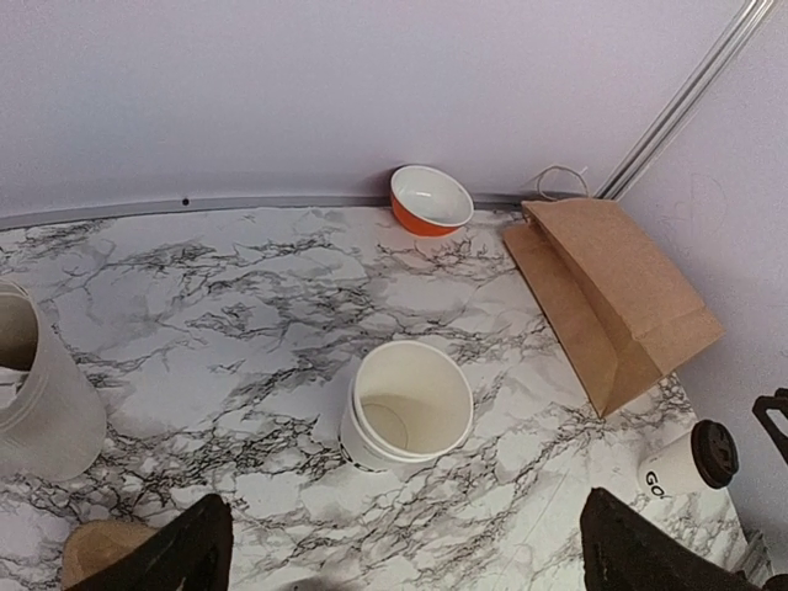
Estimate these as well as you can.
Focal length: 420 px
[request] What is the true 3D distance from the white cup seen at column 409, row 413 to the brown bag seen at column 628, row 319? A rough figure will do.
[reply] 29 cm
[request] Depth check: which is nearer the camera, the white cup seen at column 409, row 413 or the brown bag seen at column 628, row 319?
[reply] the white cup
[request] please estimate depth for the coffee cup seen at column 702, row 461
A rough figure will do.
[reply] 36 cm
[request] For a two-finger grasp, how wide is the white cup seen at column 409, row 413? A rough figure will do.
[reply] 9 cm
